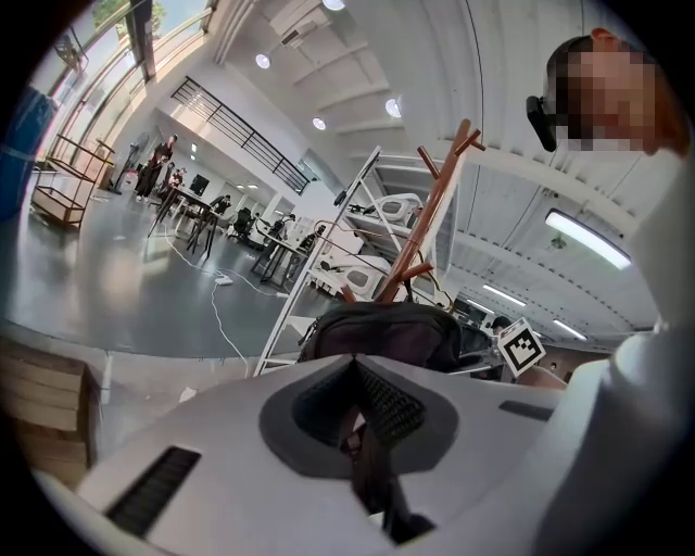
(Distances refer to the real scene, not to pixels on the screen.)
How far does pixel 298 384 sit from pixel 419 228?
0.362 meters

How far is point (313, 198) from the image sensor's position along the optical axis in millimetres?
5677

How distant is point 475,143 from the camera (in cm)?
35.0

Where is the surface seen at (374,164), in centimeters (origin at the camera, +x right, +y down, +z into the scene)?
(16.6, -76.7, 98.8)

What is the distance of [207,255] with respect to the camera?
78.76 inches

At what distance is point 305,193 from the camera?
19.014 ft

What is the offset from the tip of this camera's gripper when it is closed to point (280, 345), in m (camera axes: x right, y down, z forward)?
(-0.583, 0.526, 1.136)

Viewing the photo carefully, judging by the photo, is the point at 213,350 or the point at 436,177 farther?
the point at 213,350

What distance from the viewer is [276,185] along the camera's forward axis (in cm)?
513.8

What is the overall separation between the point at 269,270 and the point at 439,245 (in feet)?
10.529

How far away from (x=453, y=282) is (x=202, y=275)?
517.1 cm

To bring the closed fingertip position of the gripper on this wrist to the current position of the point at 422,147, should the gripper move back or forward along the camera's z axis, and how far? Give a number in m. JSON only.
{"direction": "forward", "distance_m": 0.205}

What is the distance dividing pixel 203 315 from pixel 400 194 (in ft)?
5.254

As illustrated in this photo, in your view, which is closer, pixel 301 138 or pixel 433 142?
pixel 433 142

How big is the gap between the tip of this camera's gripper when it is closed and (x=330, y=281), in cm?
79.0

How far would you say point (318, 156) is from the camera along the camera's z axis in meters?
5.801

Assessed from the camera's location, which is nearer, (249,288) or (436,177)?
(436,177)

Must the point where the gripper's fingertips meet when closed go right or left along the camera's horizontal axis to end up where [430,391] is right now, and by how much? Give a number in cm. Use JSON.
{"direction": "right", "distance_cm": 2.7}

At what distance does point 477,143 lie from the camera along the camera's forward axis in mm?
347

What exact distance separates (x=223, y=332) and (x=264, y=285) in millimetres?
1587

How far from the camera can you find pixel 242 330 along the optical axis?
1148 mm

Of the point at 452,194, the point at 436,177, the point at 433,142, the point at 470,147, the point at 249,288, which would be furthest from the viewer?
the point at 249,288

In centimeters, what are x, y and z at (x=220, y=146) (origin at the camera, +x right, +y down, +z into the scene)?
(-383.2, -388.9, 333.3)

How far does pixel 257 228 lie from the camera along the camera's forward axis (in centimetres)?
481.6

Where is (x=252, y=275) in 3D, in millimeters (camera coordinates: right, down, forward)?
(-1667, -19, 2569)

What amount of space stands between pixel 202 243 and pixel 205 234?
8.93 inches

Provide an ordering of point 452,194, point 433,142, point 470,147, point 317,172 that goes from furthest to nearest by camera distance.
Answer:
point 317,172 → point 433,142 → point 470,147 → point 452,194
